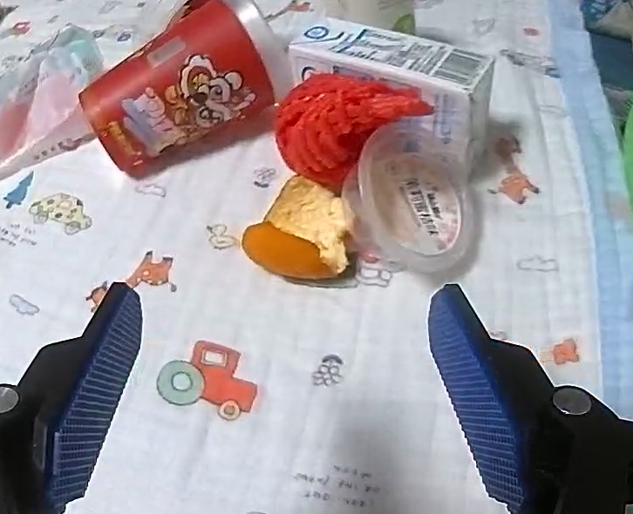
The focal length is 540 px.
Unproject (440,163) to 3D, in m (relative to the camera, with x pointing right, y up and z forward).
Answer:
(0.062, 0.045, 0.258)

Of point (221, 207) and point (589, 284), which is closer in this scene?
point (589, 284)

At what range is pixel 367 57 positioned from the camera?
0.858 ft

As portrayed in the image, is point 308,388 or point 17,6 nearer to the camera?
point 308,388

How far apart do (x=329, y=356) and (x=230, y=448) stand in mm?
58

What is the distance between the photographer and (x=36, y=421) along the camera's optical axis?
74 mm

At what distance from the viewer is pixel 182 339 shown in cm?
24.2

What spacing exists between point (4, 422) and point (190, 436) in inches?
5.89

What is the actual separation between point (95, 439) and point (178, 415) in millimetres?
137

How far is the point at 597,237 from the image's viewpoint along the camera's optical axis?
9.98 inches

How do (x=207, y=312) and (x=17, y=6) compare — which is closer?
(x=207, y=312)

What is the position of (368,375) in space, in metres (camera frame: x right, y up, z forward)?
(0.022, -0.051, 0.225)

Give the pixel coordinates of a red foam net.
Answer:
(337, 117)

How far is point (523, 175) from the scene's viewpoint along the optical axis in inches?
11.30

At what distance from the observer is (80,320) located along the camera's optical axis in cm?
25.2

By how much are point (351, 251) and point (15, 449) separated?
0.206m

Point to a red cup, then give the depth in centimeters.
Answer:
(185, 95), 28.2 centimeters

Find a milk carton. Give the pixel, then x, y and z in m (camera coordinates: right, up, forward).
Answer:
(394, 69), at (0.039, 0.091, 0.252)

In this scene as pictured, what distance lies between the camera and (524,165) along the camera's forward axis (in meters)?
0.292

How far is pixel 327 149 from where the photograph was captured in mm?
234

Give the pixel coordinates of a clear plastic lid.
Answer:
(411, 208)
